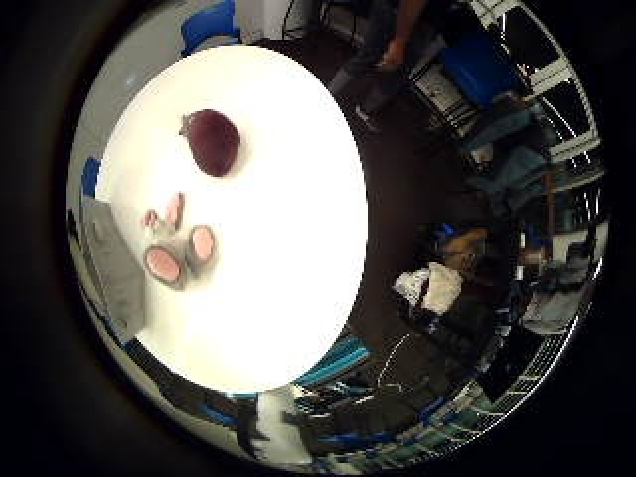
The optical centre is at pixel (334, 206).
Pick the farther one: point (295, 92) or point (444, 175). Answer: point (444, 175)
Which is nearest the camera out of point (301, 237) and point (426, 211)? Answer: point (301, 237)
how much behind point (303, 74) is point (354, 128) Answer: 35.7 in
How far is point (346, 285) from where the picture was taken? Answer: 10.0 in
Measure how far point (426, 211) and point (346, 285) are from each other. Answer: 50.4 in
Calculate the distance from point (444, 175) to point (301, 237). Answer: 67.3 in
